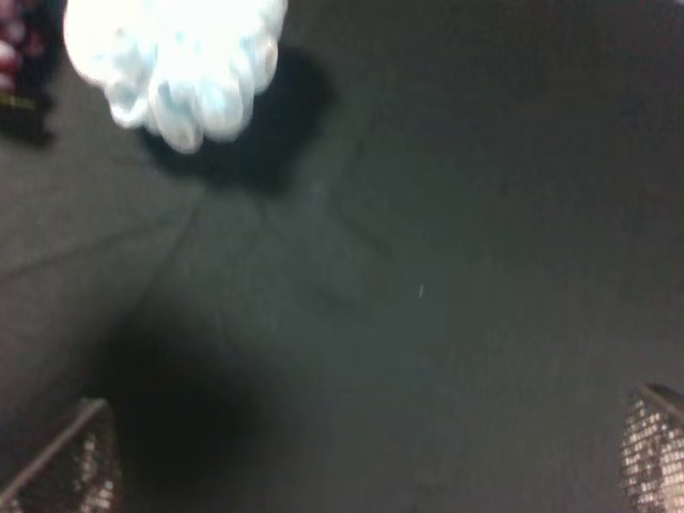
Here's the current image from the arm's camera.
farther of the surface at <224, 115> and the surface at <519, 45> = surface at <519, 45>
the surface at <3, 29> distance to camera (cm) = 45
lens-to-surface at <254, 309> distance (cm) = 45
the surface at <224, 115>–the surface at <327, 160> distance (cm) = 9
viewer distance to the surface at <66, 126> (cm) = 48
